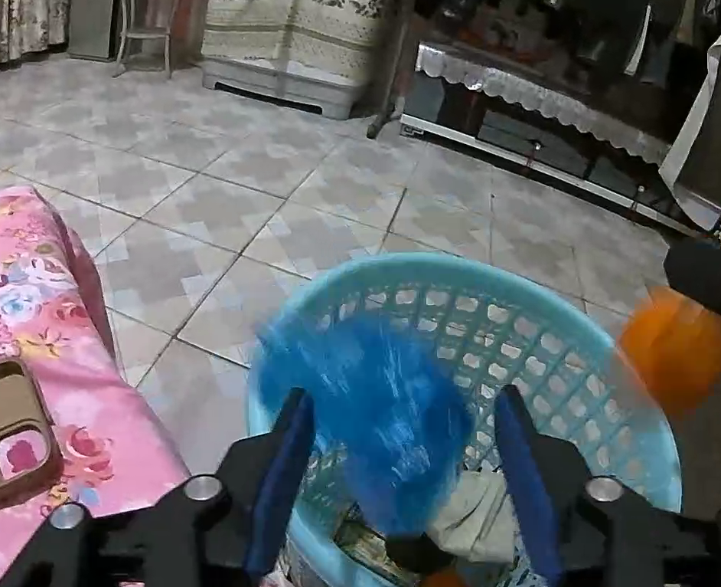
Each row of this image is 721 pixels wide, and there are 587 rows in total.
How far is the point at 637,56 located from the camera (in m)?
1.357

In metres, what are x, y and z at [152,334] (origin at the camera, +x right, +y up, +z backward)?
(-0.401, -0.079, -0.849)

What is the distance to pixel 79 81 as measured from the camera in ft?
5.972

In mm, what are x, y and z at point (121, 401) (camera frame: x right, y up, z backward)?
(-122, -54, -214)

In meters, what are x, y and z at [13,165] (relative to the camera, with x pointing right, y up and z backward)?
(-1.131, 0.396, -1.182)

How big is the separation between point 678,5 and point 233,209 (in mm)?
1708

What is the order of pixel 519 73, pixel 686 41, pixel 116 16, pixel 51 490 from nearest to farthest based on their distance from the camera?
pixel 51 490 < pixel 686 41 < pixel 519 73 < pixel 116 16

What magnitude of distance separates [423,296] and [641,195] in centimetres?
196.0

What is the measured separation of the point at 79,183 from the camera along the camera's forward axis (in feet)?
3.863

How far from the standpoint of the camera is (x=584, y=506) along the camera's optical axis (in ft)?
0.223

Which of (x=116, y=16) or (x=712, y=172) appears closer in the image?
(x=712, y=172)

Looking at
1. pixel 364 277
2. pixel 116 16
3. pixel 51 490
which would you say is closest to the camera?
pixel 51 490

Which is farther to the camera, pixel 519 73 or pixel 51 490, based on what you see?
pixel 519 73

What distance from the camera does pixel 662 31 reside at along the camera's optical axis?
1.277 meters

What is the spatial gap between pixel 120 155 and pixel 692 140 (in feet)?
6.644

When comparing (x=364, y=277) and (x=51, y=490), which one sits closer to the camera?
(x=51, y=490)

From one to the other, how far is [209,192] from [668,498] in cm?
129.1

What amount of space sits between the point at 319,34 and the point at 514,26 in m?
0.885

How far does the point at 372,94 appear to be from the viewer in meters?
2.013

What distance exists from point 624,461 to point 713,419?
0.682 metres

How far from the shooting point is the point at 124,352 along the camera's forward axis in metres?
0.800

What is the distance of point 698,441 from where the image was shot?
71.7 centimetres

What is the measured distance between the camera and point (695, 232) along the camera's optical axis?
1.765 m
